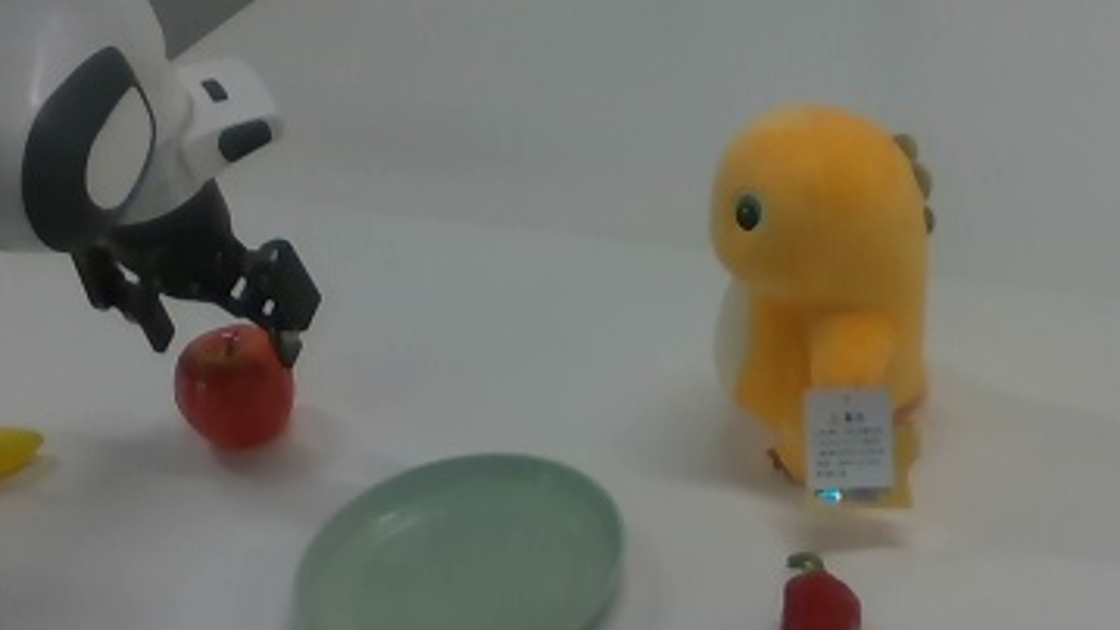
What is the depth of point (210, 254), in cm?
114.6
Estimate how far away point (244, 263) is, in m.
1.16
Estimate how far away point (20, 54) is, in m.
0.96
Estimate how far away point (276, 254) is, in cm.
115.9
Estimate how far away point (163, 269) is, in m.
1.14
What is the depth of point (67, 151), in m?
0.95
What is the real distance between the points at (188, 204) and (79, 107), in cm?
16.0
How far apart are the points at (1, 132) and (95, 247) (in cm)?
25.0
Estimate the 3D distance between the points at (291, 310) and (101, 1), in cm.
25.4
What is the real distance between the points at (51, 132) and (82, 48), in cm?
5.7
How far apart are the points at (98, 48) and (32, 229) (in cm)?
10.4
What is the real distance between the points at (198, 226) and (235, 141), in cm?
5.9
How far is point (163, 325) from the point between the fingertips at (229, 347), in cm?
4.6
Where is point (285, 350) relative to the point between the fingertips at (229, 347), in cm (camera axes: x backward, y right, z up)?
3.0, 4.2, -0.2
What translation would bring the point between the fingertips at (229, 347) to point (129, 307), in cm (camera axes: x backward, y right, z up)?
3.2, -5.8, 2.6
